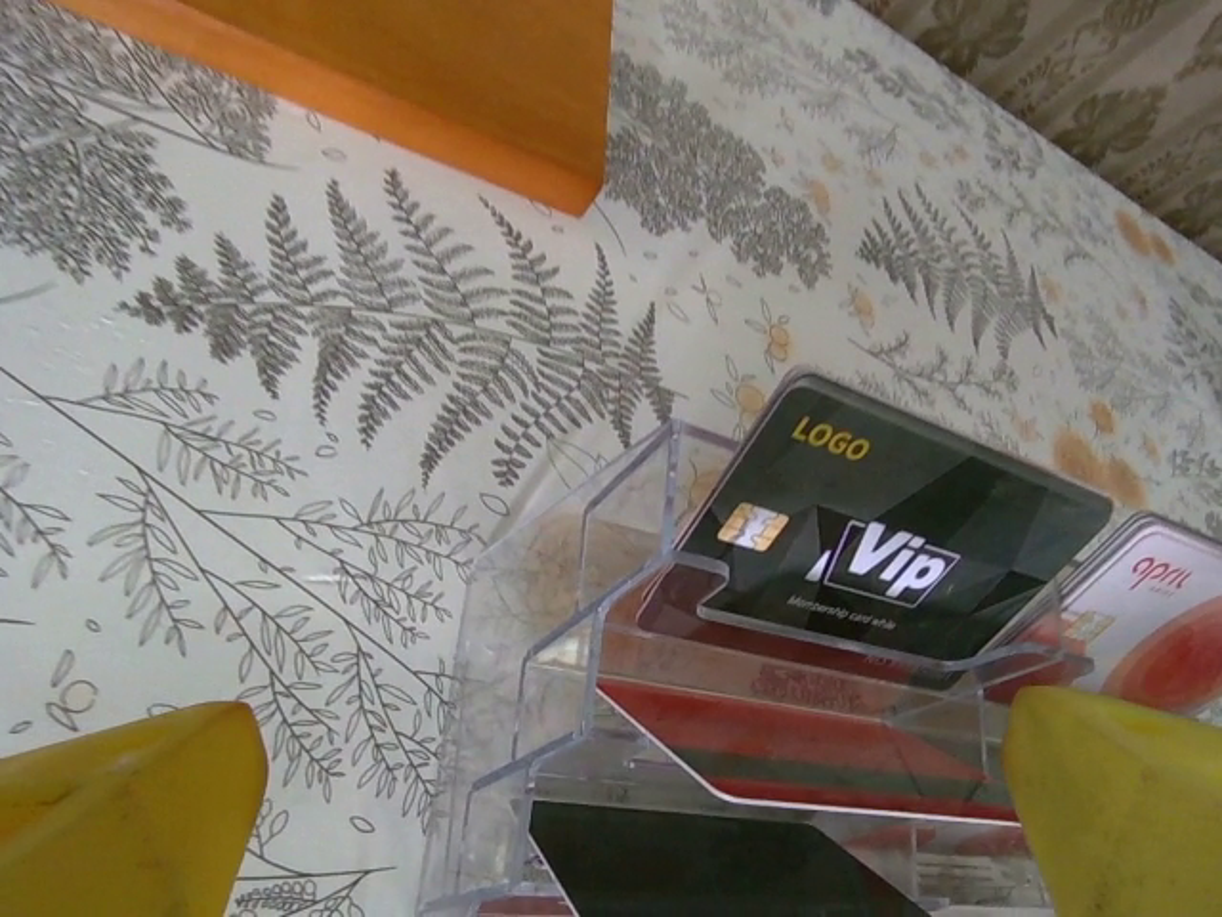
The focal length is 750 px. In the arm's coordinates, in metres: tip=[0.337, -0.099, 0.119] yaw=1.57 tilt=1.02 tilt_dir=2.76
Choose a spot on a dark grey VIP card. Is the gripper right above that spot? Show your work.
Dark grey VIP card: pixel (863, 524)
Where the gripper would land: (409, 776)
Error right in the picture ≈ 0.051 m
Error up in the picture ≈ 0.038 m
Picture right, in the arm's axes = (cos(yaw), sin(yaw)) = (cos(1.57), sin(1.57)) = (0.001, 1.000)
Picture up, in the arm's axes = (-sin(yaw), cos(yaw)) = (-1.000, 0.001)
Move = error right * picture right + error up * picture up = 0.051 * (0.001, 1.000) + 0.038 * (-1.000, 0.001) = (-0.038, 0.051) m
New position = tip + move = (0.337, -0.099) + (-0.038, 0.051) = (0.299, -0.048) m
Distance to move = sqrt((-0.038)^2 + 0.051^2) = 0.064 m
Lined up (within 0.02 m)? 0.064 >= 0.02, so no
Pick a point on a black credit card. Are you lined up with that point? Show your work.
Black credit card: pixel (621, 860)
Where the gripper would land: (409, 776)
Error right in the picture ≈ 0.033 m
Error up in the picture ≈ -0.017 m
Picture right, in the arm's axes = (cos(yaw), sin(yaw)) = (cos(1.57), sin(1.57)) = (0.001, 1.000)
Picture up, in the arm's axes = (-sin(yaw), cos(yaw)) = (-1.000, 0.001)
Move = error right * picture right + error up * picture up = 0.033 * (0.001, 1.000) + (-0.017) * (-1.000, 0.001) = (0.017, 0.033) m
New position = tip + move = (0.337, -0.099) + (0.017, 0.033) = (0.354, -0.066) m
Distance to move = sqrt(0.017^2 + 0.033^2) = 0.037 m
Lined up (within 0.02 m)? 0.037 >= 0.02, so no
